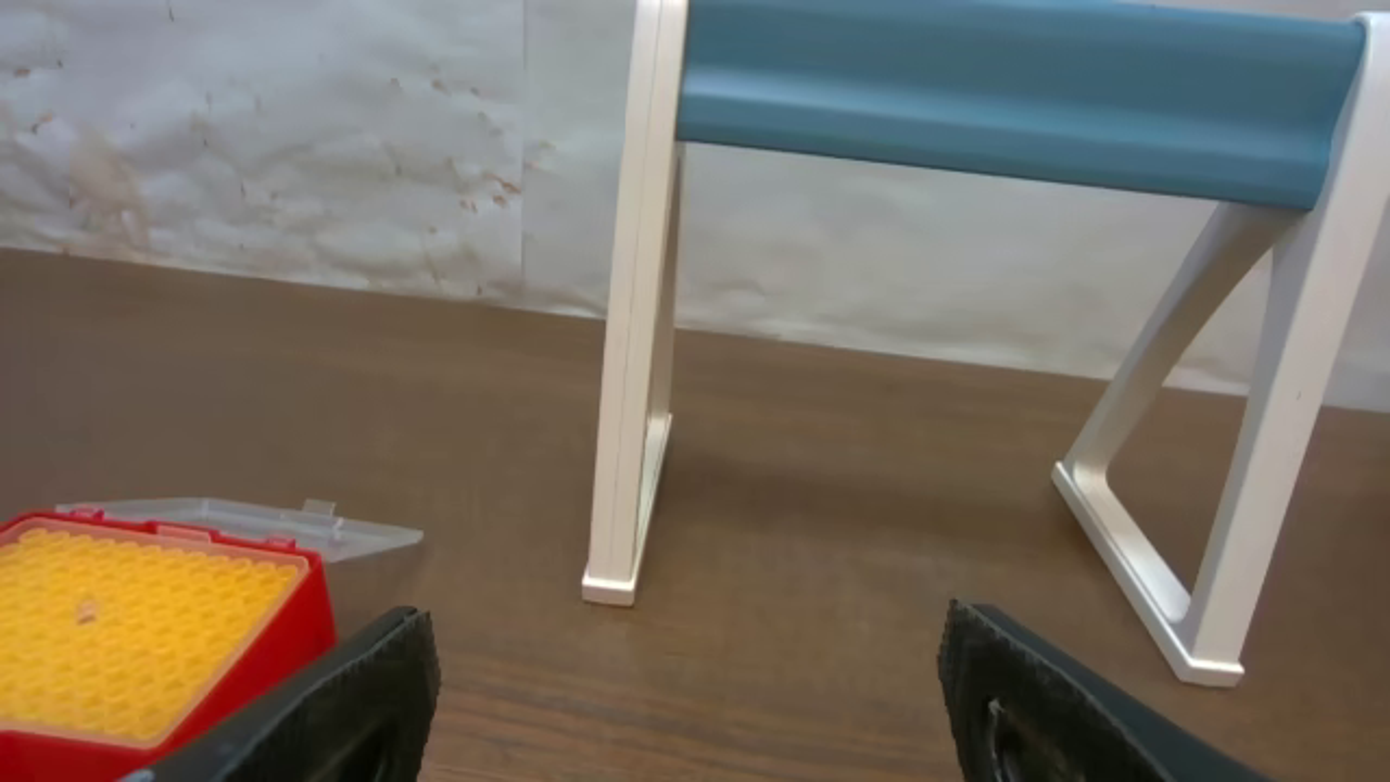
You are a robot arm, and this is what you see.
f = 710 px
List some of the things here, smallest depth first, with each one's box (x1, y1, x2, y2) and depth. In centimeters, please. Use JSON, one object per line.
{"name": "white and blue rack", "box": [582, 0, 1390, 686], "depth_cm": 28.1}
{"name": "clear plastic lid", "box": [56, 497, 424, 563], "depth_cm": 37.7}

